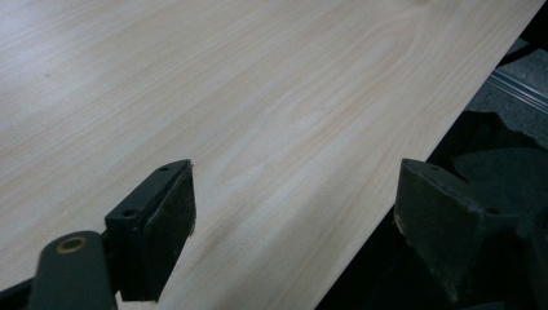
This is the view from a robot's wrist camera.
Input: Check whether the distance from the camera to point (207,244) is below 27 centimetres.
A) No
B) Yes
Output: B
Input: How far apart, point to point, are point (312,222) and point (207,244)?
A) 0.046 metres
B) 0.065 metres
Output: A
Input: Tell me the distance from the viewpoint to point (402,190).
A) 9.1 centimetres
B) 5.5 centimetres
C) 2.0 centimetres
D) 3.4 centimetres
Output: A
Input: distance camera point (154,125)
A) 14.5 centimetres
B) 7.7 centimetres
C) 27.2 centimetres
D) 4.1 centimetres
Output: A
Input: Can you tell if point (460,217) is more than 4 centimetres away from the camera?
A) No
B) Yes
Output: B
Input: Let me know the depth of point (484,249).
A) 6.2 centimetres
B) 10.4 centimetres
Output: A
